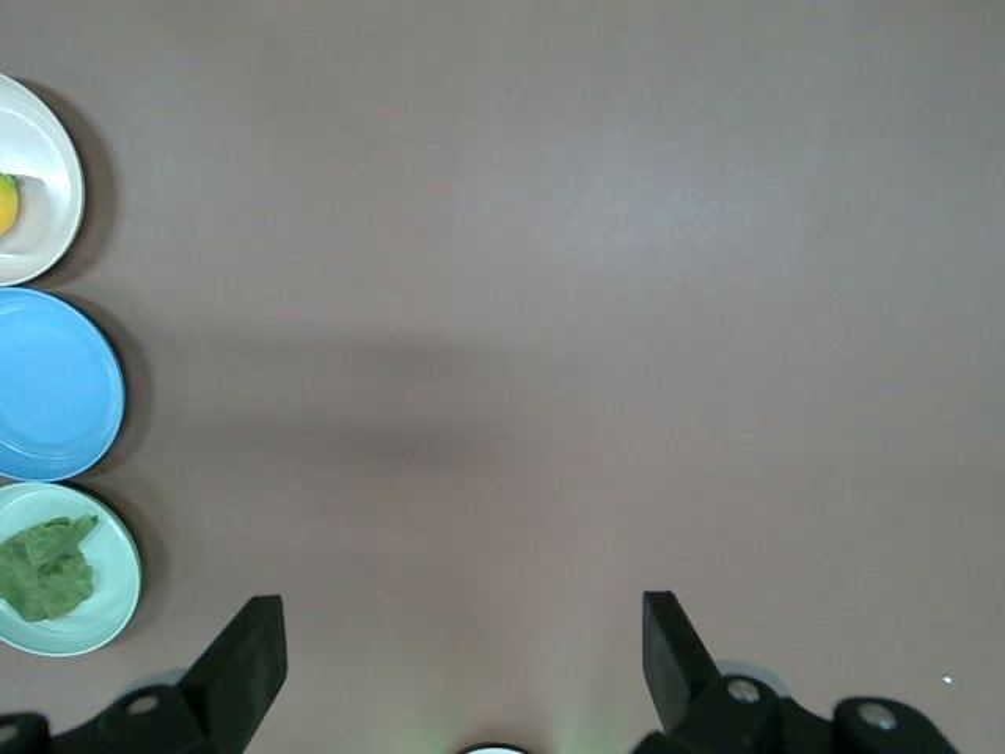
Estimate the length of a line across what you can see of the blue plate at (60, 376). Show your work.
True size ≈ 18.1 cm
Opposite edges: (62, 302), (62, 478)
Size in the image = 478 - 302 = 176 px
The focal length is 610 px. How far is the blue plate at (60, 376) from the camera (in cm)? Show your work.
Depth = focal length × true size / size in the image = 610 × 18.1 / 176 = 62.7 cm
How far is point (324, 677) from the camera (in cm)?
68.0
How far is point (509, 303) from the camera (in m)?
0.596
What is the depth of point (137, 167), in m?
0.583
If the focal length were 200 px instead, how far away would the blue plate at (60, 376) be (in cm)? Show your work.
Depth = focal length × true size / size in the image = 200 × 18.1 / 176 = 20.6 cm
